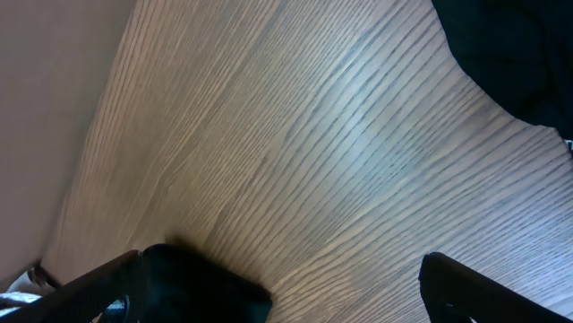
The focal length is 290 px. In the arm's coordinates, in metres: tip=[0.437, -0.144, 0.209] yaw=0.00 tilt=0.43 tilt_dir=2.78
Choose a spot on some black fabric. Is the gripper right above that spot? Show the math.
Black fabric: at (510, 35)
Spot straight below the gripper: (370, 140)
Error right in the image ≈ 0.097 m
Error up in the image ≈ 0.091 m
Image right, in the arm's axes = (cos(yaw), sin(yaw)) = (cos(0.00), sin(0.00)) = (1.000, 0.000)
Image up, in the arm's axes = (-sin(yaw), cos(yaw)) = (0.000, 1.000)
Move = error right · image right + error up · image up = 0.097 · (1.000, 0.000) + 0.091 · (0.000, 1.000) = (0.097, 0.091) m
Goal = tip + move = (0.437, -0.144) + (0.097, 0.091) = (0.534, -0.053) m
Distance to move = √(0.097² + 0.091²) = 0.133 m
Lined up (within 0.02 m)? 0.133 ≥ 0.02, so no
